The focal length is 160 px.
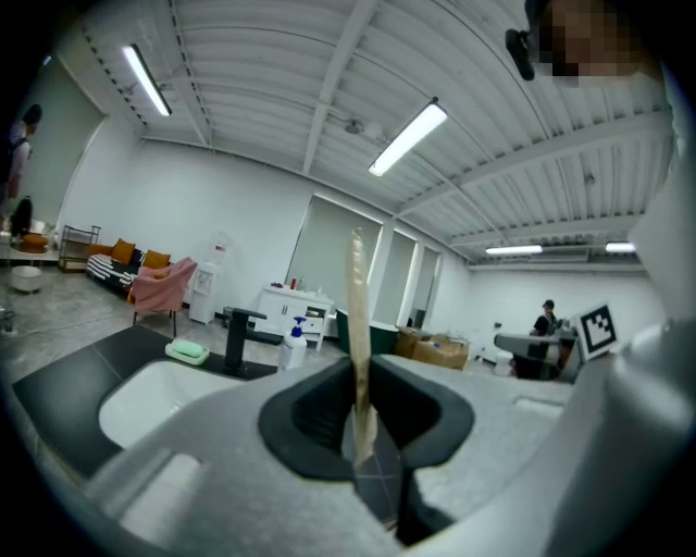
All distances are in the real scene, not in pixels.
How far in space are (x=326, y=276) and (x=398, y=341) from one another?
1893mm

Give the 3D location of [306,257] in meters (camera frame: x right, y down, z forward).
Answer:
(-0.895, -0.360, 2.940)

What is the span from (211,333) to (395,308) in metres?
3.537

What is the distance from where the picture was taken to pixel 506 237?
8.954 feet

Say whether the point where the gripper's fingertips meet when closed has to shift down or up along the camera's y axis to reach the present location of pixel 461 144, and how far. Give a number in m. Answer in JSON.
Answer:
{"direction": "up", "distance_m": 1.637}

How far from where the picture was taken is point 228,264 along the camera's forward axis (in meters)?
2.321

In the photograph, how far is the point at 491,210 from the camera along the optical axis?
7.811 feet

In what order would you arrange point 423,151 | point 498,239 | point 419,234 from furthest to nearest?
point 419,234 → point 498,239 → point 423,151

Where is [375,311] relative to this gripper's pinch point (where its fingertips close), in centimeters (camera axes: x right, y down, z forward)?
(45.6, 72.2, 346.3)

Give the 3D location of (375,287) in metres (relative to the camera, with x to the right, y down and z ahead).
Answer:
(0.454, 0.239, 3.527)

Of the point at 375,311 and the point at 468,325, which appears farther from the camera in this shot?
the point at 468,325

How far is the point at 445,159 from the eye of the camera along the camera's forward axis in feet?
5.788

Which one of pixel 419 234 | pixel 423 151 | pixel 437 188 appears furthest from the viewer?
pixel 419 234

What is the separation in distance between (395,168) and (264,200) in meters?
2.267

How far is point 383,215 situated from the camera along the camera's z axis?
3.556 m

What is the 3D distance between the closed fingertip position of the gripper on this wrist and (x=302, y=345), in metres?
0.400

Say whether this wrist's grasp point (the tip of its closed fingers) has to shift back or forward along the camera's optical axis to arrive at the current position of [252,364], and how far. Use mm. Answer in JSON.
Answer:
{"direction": "forward", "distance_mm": 344}

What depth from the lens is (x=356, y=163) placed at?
238.2 centimetres

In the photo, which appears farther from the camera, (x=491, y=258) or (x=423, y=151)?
(x=491, y=258)

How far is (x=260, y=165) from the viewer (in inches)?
96.77

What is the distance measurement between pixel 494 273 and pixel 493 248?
148.7 cm

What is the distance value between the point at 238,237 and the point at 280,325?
1.633 m

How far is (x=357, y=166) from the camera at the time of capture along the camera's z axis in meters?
2.466

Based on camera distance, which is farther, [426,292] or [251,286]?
[426,292]

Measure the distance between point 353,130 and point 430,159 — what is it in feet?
3.840

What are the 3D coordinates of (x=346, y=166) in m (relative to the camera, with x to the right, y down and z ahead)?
(-0.146, -1.897, 2.524)

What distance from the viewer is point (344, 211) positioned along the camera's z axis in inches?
127.57
